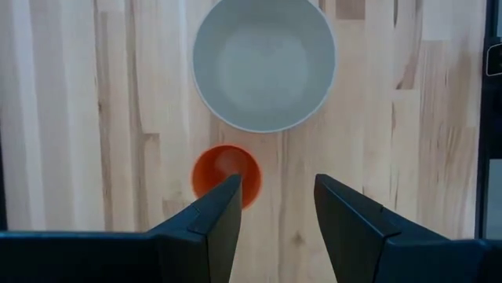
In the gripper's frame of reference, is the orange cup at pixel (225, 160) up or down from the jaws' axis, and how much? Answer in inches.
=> 3 in down
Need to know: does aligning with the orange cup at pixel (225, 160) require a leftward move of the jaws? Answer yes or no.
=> yes
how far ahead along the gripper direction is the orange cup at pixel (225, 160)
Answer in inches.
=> approximately 9 in
